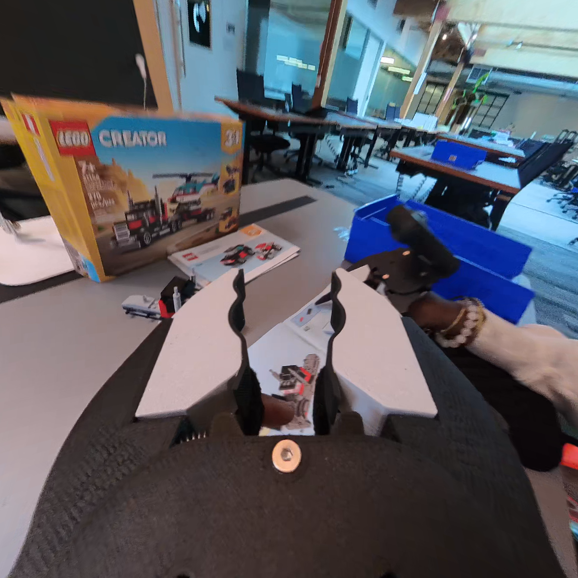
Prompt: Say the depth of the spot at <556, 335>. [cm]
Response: about 30.6 cm

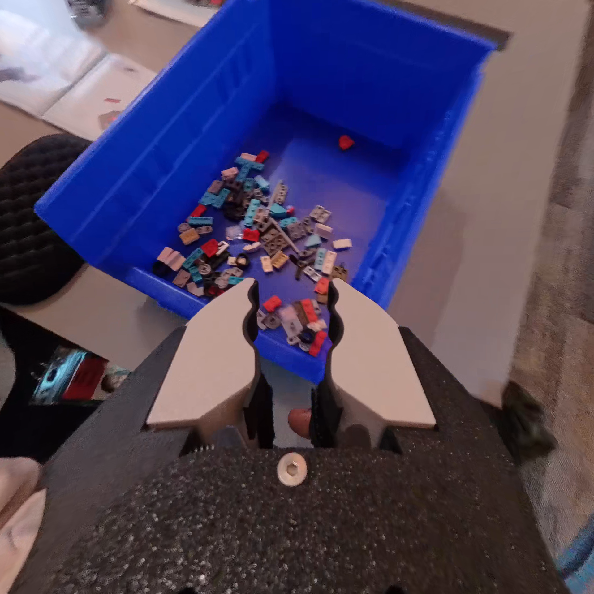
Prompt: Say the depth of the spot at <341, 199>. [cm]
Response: about 27.3 cm

